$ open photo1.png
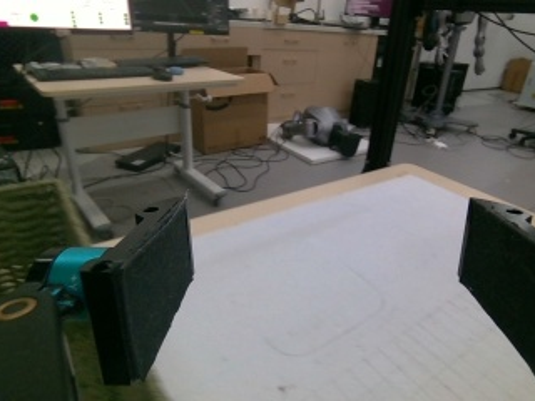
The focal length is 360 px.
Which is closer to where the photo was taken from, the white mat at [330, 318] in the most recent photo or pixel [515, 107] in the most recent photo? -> The white mat at [330, 318] in the most recent photo
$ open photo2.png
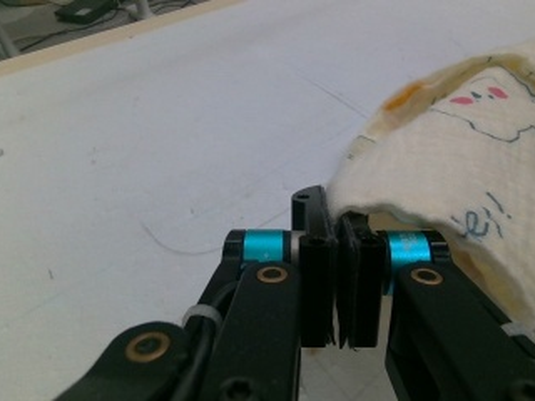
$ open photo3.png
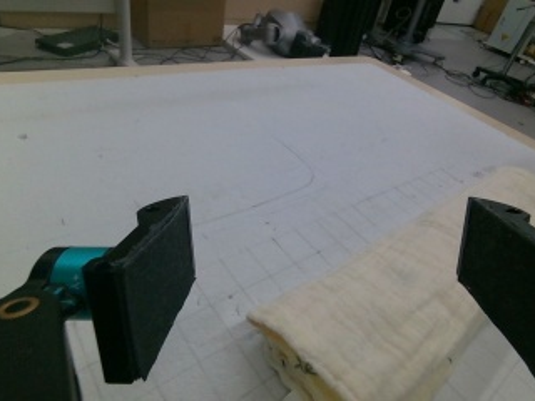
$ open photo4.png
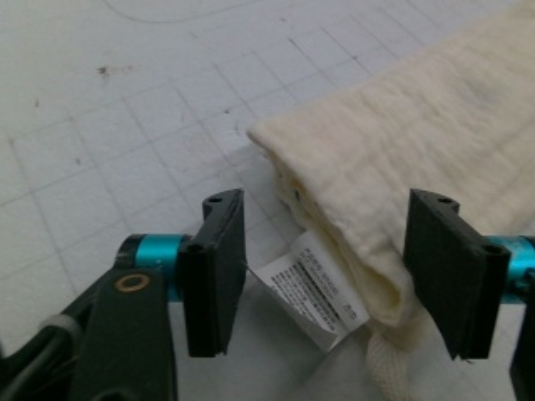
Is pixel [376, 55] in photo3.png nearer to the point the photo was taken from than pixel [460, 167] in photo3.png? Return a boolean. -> False
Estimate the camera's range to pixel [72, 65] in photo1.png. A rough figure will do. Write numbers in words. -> One hundred fifty-four centimetres
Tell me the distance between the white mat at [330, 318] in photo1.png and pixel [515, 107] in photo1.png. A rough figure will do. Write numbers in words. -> Five hundred thirty-two centimetres
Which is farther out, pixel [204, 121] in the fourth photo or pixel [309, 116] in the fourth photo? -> Pixel [204, 121] in the fourth photo
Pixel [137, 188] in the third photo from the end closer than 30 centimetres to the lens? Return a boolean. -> True
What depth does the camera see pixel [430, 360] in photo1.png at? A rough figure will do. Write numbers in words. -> Thirty-two centimetres
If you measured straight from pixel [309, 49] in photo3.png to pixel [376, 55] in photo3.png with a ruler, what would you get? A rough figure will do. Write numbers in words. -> One hundred six centimetres
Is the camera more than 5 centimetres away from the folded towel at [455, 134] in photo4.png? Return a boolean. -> True
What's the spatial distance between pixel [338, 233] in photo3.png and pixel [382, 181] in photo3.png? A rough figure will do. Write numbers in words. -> Nine centimetres
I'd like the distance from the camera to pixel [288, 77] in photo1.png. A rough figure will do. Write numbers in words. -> Three hundred one centimetres
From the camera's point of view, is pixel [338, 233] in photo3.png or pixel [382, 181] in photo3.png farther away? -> Pixel [382, 181] in photo3.png
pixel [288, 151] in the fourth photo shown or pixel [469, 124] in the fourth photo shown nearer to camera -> Pixel [288, 151] in the fourth photo shown
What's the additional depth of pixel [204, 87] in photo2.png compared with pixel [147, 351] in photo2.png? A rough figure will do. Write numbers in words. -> Twenty centimetres
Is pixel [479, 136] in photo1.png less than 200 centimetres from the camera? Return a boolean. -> False
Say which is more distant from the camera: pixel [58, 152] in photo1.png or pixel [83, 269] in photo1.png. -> Pixel [58, 152] in photo1.png
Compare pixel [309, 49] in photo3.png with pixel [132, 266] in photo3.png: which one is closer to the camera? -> Pixel [132, 266] in photo3.png
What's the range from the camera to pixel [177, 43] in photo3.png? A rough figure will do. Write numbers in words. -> Two hundred thirty-two centimetres
